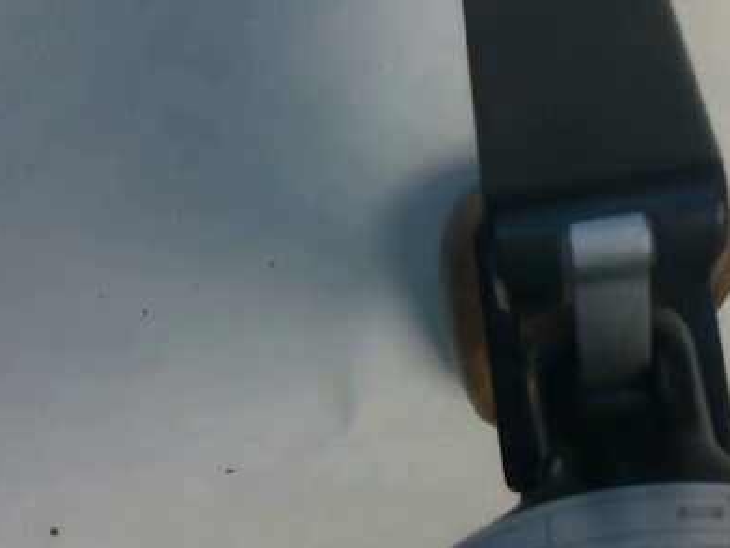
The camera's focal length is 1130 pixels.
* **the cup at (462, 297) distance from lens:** 278 mm.
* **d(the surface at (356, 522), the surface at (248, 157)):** 162 mm.
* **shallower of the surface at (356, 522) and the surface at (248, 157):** The surface at (248, 157).
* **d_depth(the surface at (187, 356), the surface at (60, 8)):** 78 mm.
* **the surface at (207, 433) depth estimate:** 339 mm.
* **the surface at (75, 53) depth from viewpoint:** 243 mm.
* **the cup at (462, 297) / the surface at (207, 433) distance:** 102 mm.
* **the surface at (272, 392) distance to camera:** 329 mm.
